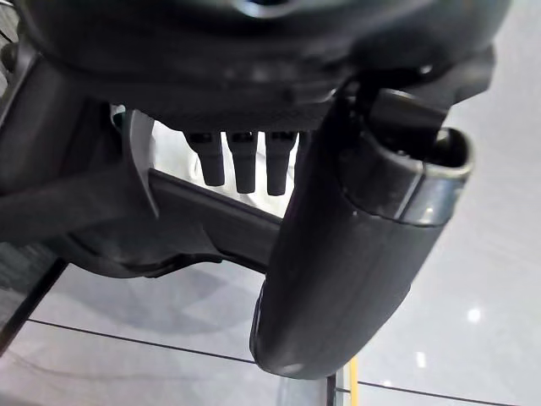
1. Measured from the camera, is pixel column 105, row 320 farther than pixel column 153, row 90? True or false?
true
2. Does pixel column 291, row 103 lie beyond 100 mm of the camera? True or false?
false
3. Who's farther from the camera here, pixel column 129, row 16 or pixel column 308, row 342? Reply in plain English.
Of pixel column 129, row 16 and pixel column 308, row 342, the one with the larger depth is pixel column 308, row 342.
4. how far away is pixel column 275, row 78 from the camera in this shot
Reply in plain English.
Relative to the camera, pixel column 275, row 78 sits at a depth of 50 mm.
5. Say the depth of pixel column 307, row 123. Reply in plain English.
The distance from the camera to pixel column 307, row 123 is 77 mm.
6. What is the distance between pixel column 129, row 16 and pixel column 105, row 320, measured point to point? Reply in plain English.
The estimated distance from pixel column 105, row 320 to pixel column 129, row 16 is 977 mm.
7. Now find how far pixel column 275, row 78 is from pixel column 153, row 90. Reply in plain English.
Between pixel column 153, row 90 and pixel column 275, row 78, the distance is 26 mm.
